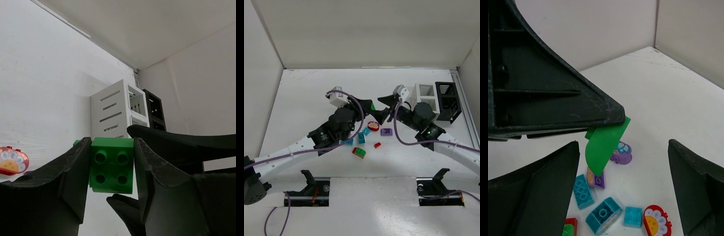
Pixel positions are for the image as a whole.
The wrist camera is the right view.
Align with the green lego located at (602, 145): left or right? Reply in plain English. For alignment with the green lego located at (602, 145), the direction of travel is left.
